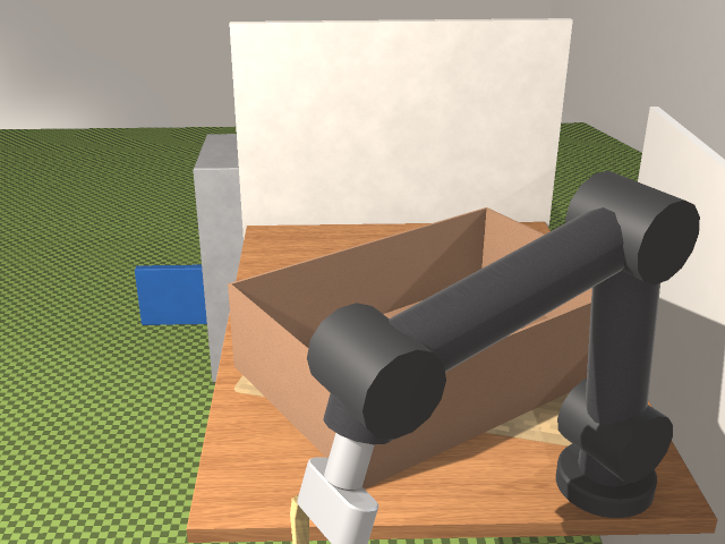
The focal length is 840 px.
From this vantage point, how far off is point (535, 265), in meters? No need to be exact.
Answer:
1.0 m
Find the depth of point (293, 332). Give it in meters. No need to be exact.
Answer:
1.6 m
Distance of point (248, 475) from the lens, in meters? No need to be exact.
Answer:
1.3 m
the depth at point (206, 496), in meters? No need to be exact.
Answer:
1.2 m
Is the distance from the camera to point (214, 500) greater than the distance to point (401, 220)?
Answer:
No
Estimate depth: point (693, 521). Give it in meters. No need to be exact.
Answer:
1.2 m
